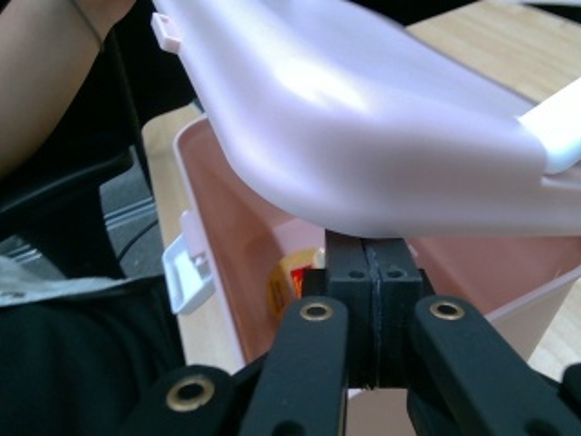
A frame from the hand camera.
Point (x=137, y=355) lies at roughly 33 centimetres from the camera.
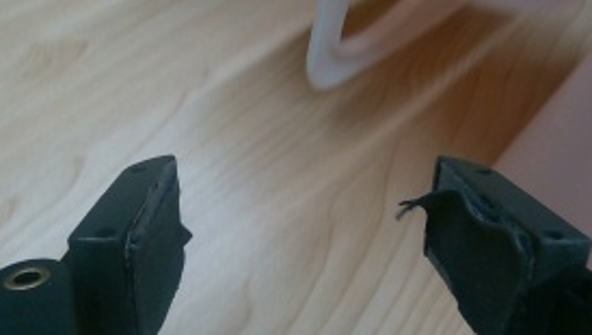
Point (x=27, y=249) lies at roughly 19 centimetres from the camera.
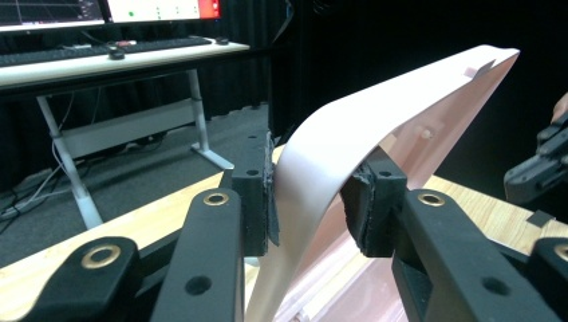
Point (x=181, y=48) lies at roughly 136 centimetres from the camera.
